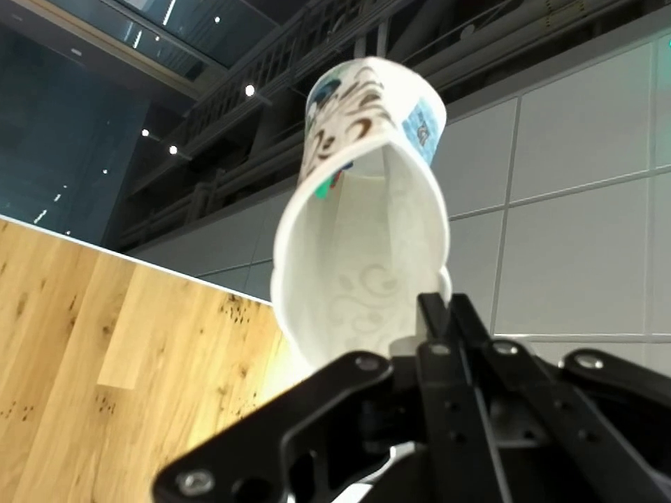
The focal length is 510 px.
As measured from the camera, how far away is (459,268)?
1951 millimetres

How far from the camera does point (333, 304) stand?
189 mm

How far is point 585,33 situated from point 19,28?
4536 millimetres

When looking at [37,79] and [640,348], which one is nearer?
[640,348]

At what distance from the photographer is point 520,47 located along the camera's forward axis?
2226mm

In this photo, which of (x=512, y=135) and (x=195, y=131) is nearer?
(x=512, y=135)

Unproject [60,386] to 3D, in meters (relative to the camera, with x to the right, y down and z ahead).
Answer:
(-0.769, 0.379, 1.461)

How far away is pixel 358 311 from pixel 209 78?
5.41 m

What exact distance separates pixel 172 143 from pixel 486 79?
383.8 centimetres

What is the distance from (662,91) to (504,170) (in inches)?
22.30

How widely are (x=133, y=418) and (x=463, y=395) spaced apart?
1.66 meters

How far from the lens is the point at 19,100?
4.67 metres

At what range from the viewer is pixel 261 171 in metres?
3.97

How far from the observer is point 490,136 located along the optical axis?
209.0 cm

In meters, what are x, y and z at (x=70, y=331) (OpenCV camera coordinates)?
(-0.753, 0.229, 1.488)

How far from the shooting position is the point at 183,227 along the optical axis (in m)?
4.56

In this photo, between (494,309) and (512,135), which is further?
(512,135)

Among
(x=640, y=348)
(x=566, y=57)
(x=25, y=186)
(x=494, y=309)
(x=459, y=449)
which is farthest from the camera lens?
(x=25, y=186)

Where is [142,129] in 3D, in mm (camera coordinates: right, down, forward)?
(-1954, -1241, 5293)

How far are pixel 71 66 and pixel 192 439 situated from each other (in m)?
4.53

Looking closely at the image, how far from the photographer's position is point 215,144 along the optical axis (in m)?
4.78

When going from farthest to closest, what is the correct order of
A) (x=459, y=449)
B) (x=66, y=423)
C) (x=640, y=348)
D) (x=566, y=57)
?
(x=566, y=57), (x=66, y=423), (x=640, y=348), (x=459, y=449)

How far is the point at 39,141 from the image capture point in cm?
472.1
